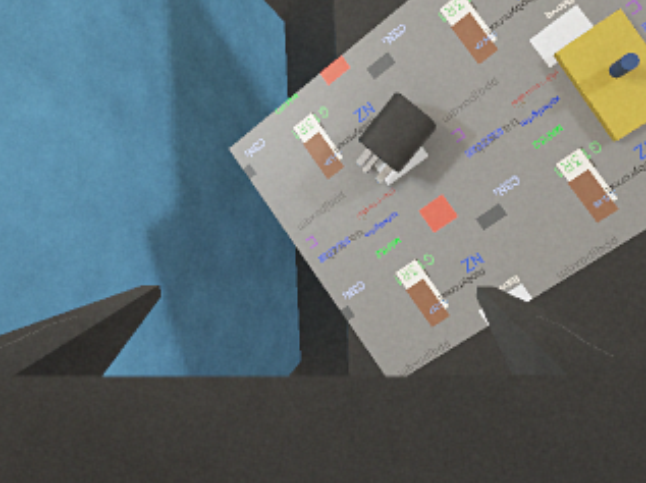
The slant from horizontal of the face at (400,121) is 1 deg.
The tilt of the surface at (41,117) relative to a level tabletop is 90 deg.
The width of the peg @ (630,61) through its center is 1.2 centimeters.
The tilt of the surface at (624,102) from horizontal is 0 deg.
